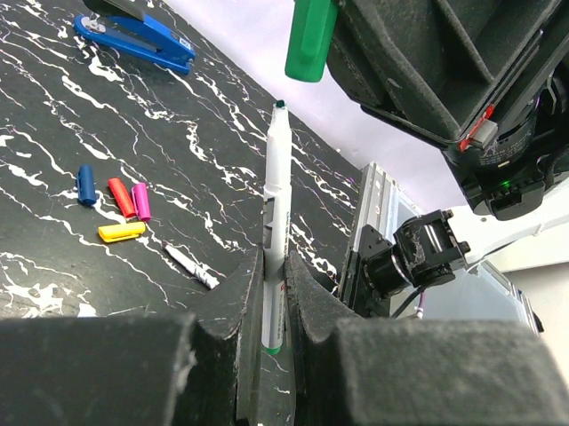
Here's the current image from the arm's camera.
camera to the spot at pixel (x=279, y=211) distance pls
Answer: 13cm
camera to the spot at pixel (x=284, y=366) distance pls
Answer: 37cm
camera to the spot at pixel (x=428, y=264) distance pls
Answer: 42cm
